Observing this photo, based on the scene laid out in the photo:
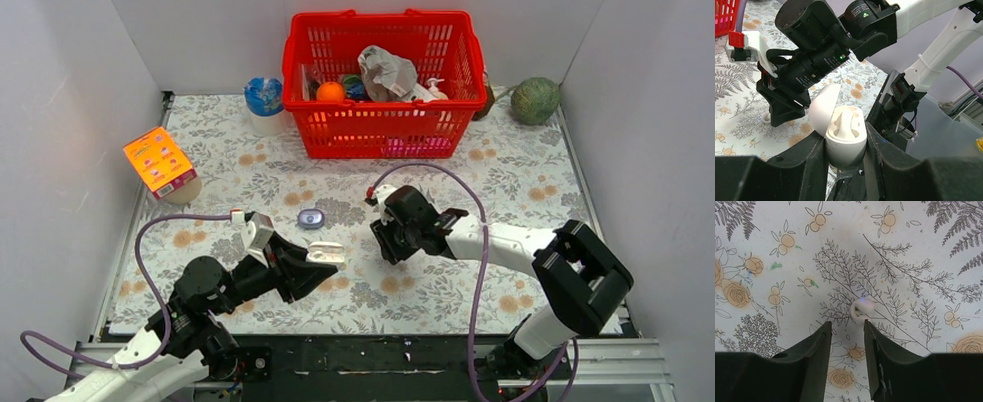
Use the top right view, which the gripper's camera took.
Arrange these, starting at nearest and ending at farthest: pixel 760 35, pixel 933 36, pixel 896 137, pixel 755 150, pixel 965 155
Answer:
pixel 760 35
pixel 755 150
pixel 896 137
pixel 965 155
pixel 933 36

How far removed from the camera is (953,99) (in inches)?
30.33

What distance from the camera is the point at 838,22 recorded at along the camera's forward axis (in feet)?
0.819

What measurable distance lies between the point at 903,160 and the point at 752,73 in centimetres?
47.8

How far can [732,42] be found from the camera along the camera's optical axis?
234mm

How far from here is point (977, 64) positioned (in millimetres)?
663

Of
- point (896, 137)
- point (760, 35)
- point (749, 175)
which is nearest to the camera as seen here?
point (749, 175)

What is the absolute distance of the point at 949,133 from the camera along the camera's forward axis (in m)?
0.669

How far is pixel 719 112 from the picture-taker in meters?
0.359

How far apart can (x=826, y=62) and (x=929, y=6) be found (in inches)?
6.91

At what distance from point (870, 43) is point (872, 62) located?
567mm

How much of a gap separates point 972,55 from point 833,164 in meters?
0.735

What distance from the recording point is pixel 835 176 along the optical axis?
377 millimetres

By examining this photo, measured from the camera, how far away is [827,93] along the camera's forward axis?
0.108 m

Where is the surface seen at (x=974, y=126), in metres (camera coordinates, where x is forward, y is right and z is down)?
(0.788, 0.541, 0.110)

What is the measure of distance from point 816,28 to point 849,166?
19.3 centimetres

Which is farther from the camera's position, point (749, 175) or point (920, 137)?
point (920, 137)

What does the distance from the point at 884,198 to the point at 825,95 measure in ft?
0.207

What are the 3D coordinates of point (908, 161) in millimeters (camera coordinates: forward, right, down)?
(71, 23, 23)

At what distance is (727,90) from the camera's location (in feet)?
1.310

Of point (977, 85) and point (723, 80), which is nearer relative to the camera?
point (723, 80)

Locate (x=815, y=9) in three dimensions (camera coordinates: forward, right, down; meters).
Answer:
(0.223, -0.040, -0.110)
